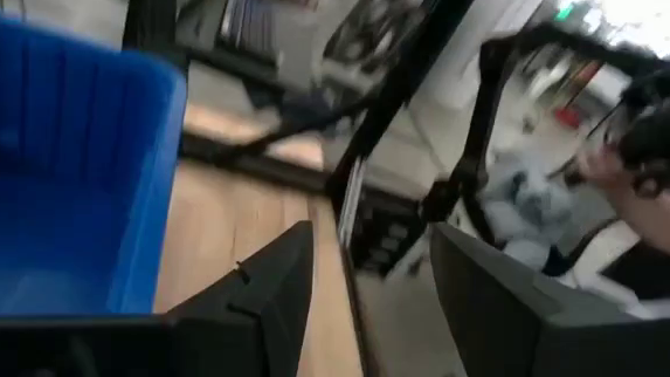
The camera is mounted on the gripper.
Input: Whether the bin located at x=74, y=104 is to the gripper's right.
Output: no
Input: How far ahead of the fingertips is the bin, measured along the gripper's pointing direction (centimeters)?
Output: 32.3 cm
